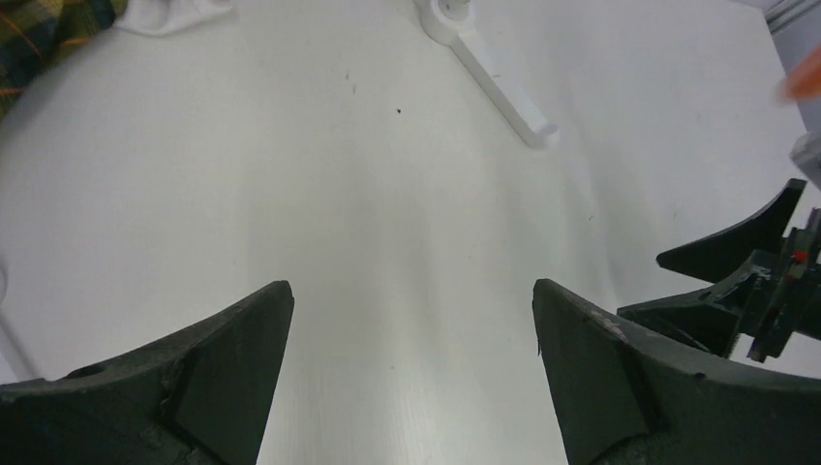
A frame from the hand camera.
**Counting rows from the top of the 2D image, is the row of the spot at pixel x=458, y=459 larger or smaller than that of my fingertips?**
Larger.

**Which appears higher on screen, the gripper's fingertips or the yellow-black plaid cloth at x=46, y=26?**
The yellow-black plaid cloth at x=46, y=26.

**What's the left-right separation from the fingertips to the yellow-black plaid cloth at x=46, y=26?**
Left by 265 millimeters.

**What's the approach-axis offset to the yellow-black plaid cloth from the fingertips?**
229 millimeters.

